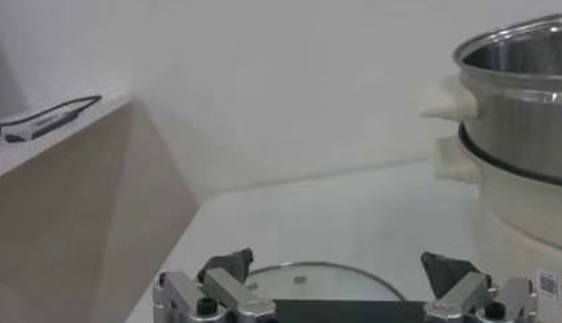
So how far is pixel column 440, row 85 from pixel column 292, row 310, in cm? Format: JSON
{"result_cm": 27.1}
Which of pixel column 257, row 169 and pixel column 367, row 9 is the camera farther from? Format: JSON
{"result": "pixel column 257, row 169"}
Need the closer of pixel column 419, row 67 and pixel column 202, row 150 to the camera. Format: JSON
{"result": "pixel column 419, row 67"}
